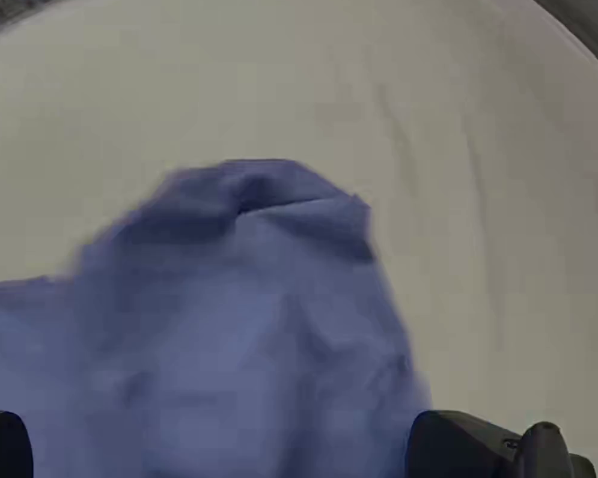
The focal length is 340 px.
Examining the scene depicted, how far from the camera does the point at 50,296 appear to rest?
0.176 m

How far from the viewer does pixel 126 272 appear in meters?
0.183

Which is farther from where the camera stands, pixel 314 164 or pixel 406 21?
pixel 406 21

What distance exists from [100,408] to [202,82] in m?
0.282

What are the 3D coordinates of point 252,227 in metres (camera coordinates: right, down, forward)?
(-0.027, -0.007, 0.201)

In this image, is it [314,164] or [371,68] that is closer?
[314,164]

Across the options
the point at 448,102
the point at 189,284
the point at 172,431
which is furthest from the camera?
the point at 448,102

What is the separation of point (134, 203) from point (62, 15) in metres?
0.706

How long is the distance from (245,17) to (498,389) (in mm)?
446

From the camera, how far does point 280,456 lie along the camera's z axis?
13.3 centimetres

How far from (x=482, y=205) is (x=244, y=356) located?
0.575 ft

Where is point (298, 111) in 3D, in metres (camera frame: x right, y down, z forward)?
(0.003, -0.100, 0.260)

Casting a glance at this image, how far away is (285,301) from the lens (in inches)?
6.93

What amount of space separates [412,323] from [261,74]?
246 mm

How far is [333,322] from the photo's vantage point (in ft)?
0.565

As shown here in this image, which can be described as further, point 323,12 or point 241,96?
point 323,12

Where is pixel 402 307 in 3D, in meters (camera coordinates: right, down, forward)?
(0.056, 0.035, 0.176)

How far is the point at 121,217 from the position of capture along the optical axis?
8.24 inches

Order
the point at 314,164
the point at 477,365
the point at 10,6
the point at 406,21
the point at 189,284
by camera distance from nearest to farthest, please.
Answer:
the point at 477,365 → the point at 189,284 → the point at 314,164 → the point at 406,21 → the point at 10,6

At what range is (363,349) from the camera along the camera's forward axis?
0.164 meters

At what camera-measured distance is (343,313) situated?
17.6cm

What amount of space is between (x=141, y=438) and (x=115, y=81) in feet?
1.151

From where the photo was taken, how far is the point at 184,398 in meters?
0.143
